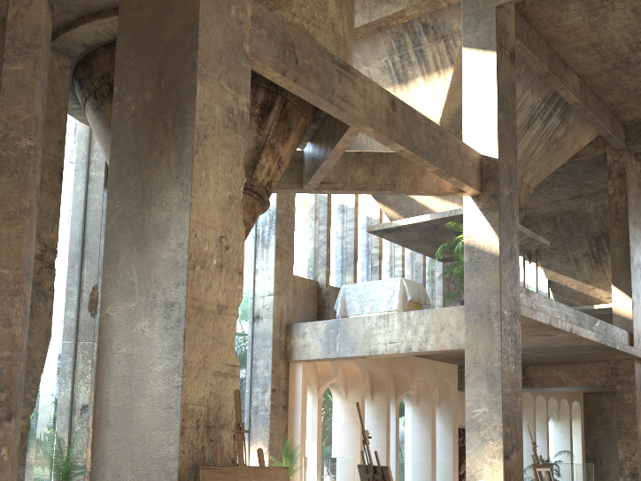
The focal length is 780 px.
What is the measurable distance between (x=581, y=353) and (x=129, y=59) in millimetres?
12837

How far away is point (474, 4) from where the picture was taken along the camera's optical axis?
525 inches

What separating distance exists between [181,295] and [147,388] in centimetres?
78

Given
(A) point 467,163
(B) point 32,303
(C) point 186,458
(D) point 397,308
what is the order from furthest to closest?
(D) point 397,308
(A) point 467,163
(B) point 32,303
(C) point 186,458

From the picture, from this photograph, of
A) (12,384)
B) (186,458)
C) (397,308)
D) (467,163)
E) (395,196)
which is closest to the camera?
(186,458)

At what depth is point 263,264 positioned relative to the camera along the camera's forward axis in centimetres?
1501

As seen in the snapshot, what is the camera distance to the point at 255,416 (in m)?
14.3

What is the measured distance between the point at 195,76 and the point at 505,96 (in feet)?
25.3

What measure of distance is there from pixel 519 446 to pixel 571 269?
14231mm

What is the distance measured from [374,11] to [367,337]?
5.92 meters

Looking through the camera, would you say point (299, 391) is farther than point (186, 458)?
Yes

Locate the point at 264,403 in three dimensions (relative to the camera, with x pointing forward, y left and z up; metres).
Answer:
(14.23, 1.05, -3.03)

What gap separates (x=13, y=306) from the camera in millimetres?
6347

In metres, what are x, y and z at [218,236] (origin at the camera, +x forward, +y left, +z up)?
(6.31, 0.83, 0.03)

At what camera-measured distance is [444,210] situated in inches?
622

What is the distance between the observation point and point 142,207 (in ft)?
21.3

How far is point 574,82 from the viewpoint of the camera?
16.3m

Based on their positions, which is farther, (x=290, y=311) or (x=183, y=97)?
(x=290, y=311)

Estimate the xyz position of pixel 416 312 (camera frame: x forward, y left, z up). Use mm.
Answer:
(13117, -1622, -1215)

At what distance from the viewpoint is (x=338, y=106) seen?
955 cm

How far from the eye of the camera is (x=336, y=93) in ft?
31.3

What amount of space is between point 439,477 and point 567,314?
618 centimetres
